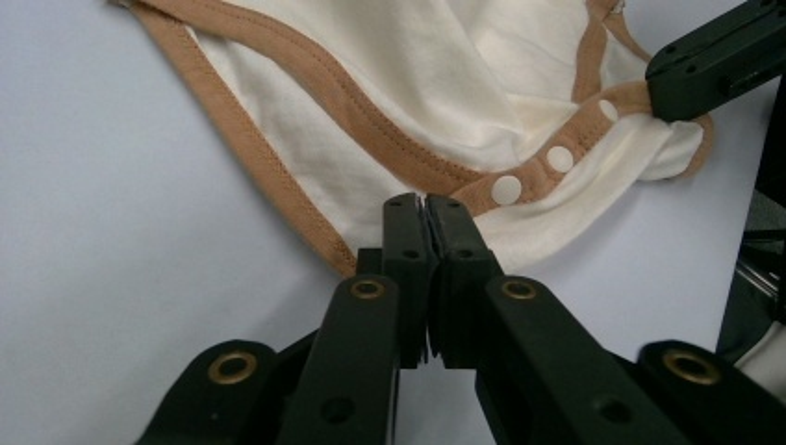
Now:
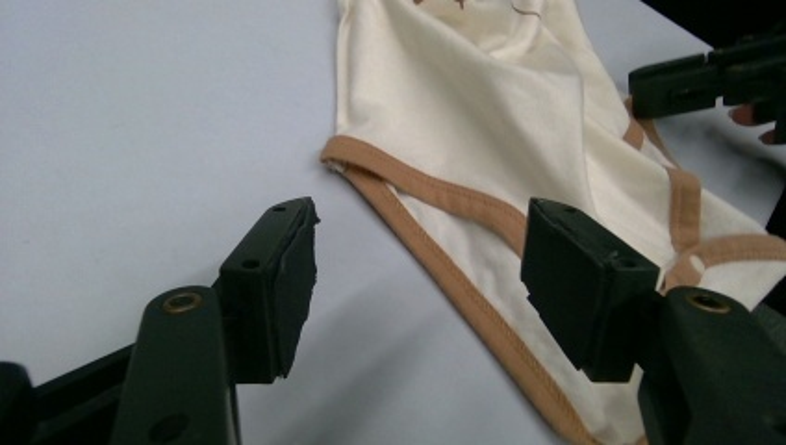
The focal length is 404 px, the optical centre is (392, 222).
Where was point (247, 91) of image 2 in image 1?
[90, 68]
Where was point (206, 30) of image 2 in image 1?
out of view
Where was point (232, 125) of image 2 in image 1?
[73, 123]
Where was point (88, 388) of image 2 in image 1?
on the gripper
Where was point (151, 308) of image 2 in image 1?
on the gripper
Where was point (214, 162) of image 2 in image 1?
[50, 186]
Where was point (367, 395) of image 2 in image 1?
out of view
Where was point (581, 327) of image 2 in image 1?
on the gripper
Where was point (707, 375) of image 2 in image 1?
on the gripper
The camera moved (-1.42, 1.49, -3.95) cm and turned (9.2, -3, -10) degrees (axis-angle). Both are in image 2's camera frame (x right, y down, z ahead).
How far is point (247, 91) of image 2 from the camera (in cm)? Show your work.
Same point in image 1: (90, 68)
Lens distortion: small
Corrected for the turn = (90, 68) rotated by (-9.2, 3, 10) degrees = (159, 99)
Disparity in x = 159 - 247 = -88 px
Pixels from centre = 159 - 392 = -233 px
Depth = (focal length * move right - pixels from centre * move ahead) / disparity = (404 * (-1.42) - (-233) * (-3.95)) / (-88) = (-573.68 - 920.35) / (-88) = -1494.03 / (-88) = 17.0 cm
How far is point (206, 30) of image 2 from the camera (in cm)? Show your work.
Same point in image 1: out of view, so can't triangulate
Estimated depth ~ 18.2 cm
